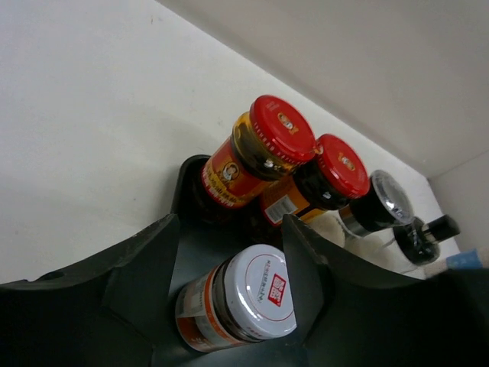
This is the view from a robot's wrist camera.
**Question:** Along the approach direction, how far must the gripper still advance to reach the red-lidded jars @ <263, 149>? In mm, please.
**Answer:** Around 84 millimeters.

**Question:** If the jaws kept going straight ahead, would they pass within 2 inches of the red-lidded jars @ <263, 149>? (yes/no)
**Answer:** Yes.

